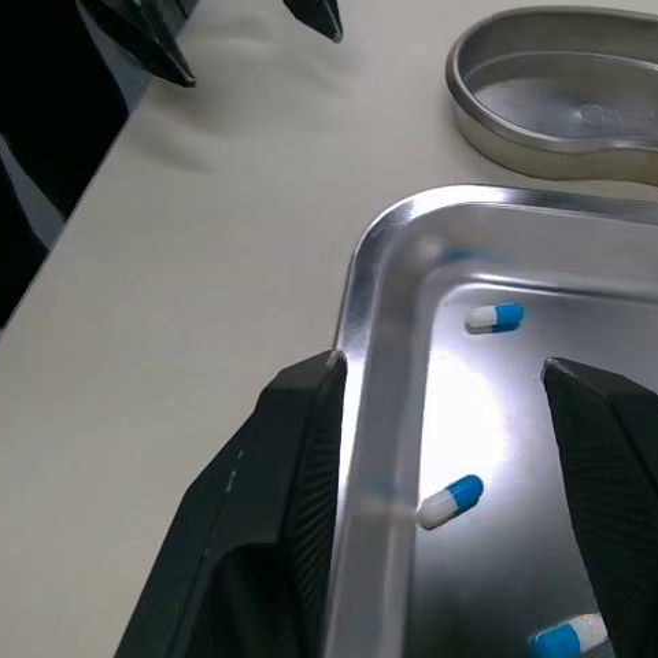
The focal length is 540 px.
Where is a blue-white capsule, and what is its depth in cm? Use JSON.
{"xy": [457, 496], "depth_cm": 16.3}
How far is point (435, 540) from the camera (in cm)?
15.8
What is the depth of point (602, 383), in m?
0.083
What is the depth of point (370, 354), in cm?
17.1
